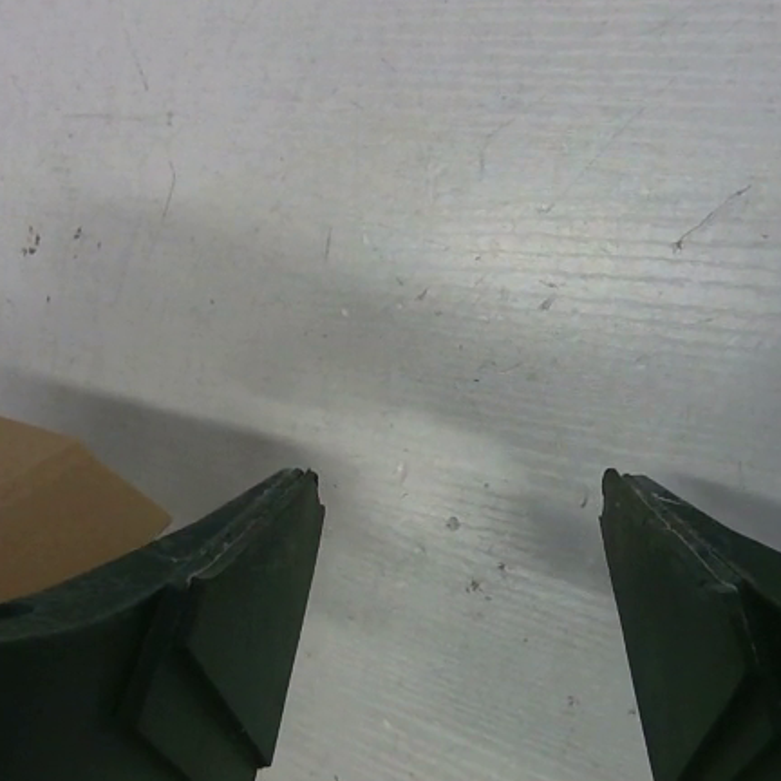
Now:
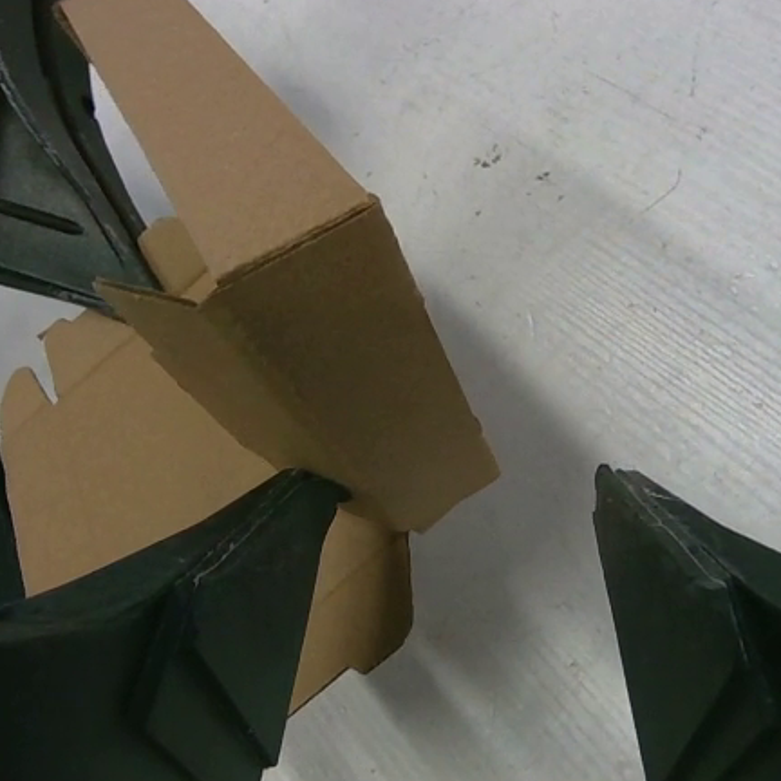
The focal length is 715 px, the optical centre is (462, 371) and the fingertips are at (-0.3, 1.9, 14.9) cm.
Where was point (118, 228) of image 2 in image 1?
out of view
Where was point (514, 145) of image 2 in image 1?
[43, 219]
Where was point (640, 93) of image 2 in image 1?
[110, 110]
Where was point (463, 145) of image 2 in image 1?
[7, 243]
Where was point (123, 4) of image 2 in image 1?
out of view
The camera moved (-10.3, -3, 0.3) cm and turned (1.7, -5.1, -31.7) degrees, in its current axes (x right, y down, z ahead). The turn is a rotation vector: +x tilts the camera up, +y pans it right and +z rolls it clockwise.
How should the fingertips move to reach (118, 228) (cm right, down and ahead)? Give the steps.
Match in image 1: out of view, so can't triangulate
Depth by eye: about 22.7 cm
Right of the camera = (x - centre x) * depth / focal length = (118 - 462) * 22.7 / 715 = -10.9 cm
Down from the camera = (y - centre y) * depth / focal length = (228 - 371) * 22.7 / 715 = -4.5 cm
From the fingertips = (right, down, depth) - fingertips = (-10.9, -4.5, 22.7) - (-0.3, 1.9, 14.9) = (-10.6, -6.4, 7.8) cm
Between the fingers? no
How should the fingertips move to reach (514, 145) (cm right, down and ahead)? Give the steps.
Match in image 1: (43, 219)
Lens distortion: small
Corrected for the turn = (43, 219) rotated by (-1.7, 5.1, 31.7) degrees = (252, 75)
Disparity in x = 252 - 514 = -262 px
Pixels from centre = 252 - 462 = -210 px
Depth = (focal length * move right - pixels from centre * move ahead) / disparity = (715 * (-10.3) - (-210) * 0.3) / (-262) = (-7364.5 - (-63)) / (-262) = -7301.5 / (-262) = 27.9 cm
Right of the camera = (x - centre x) * depth / focal length = (514 - 462) * 27.9 / 715 = 2.0 cm
Down from the camera = (y - centre y) * depth / focal length = (145 - 371) * 27.9 / 715 = -8.8 cm
From the fingertips = (right, down, depth) - fingertips = (2.0, -8.8, 27.9) - (-0.3, 1.9, 14.9) = (2.3, -10.7, 13.0) cm
Between the fingers? no
